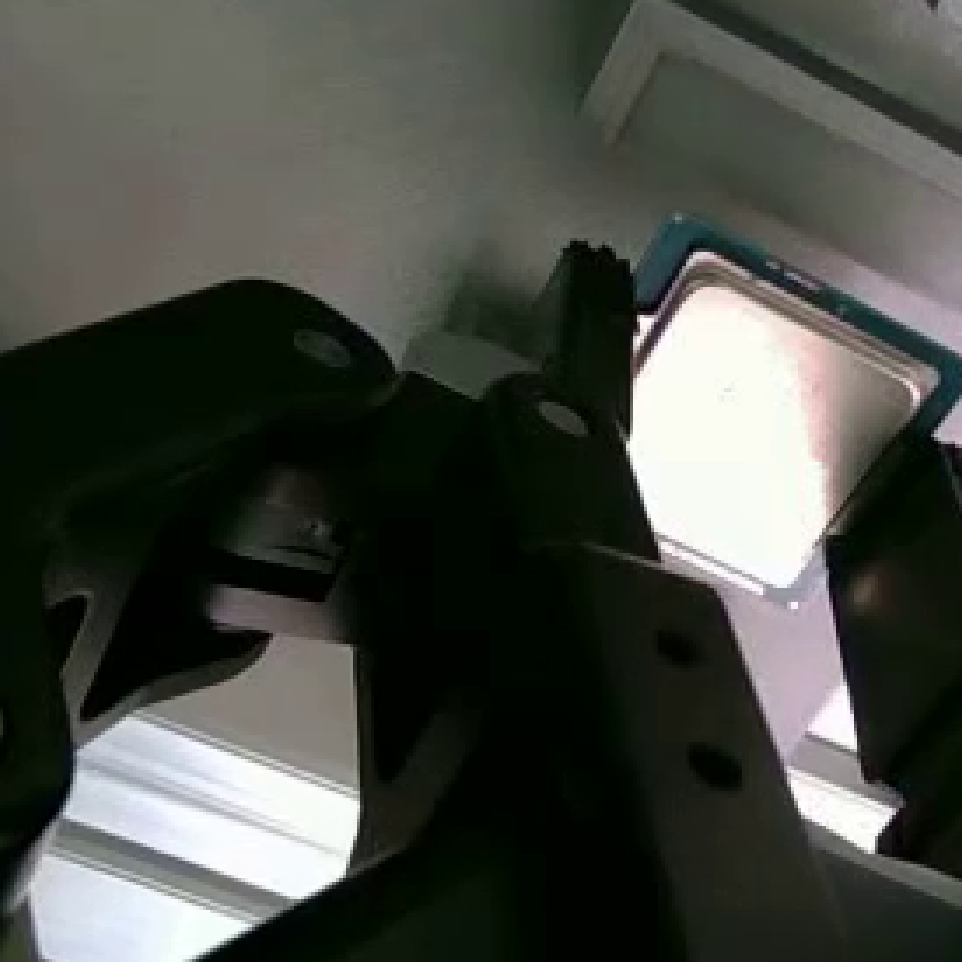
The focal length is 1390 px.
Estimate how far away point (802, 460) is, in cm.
15.3
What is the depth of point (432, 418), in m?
0.12
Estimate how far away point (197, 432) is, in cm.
9.5
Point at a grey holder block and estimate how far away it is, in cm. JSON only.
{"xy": [722, 99], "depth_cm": 15.5}
